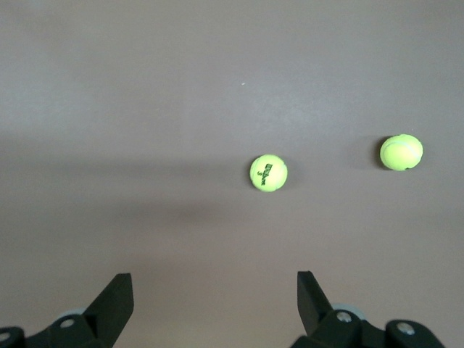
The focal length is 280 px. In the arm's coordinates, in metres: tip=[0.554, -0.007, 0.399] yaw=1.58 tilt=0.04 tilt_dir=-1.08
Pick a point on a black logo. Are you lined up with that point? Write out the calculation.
Black logo: at (267, 172)
Spot straight below the gripper: (233, 178)
Error right in the picture ≈ 0.062 m
Error up in the picture ≈ 0.018 m
Picture right, in the arm's axes = (cos(yaw), sin(yaw)) = (cos(1.58), sin(1.58)) = (-0.009, 1.000)
Picture up, in the arm's axes = (-sin(yaw), cos(yaw)) = (-1.000, -0.009)
Move = error right × picture right + error up × picture up = 0.062 × (-0.009, 1.000) + 0.018 × (-1.000, -0.009) = (-0.019, 0.062) m
New position = tip + move = (0.554, -0.007) + (-0.019, 0.062) = (0.535, 0.055) m
Distance to move = √((-0.019)² + 0.062²) = 0.065 m
Lined up (within 0.02 m)? 0.065 ≥ 0.02, so no
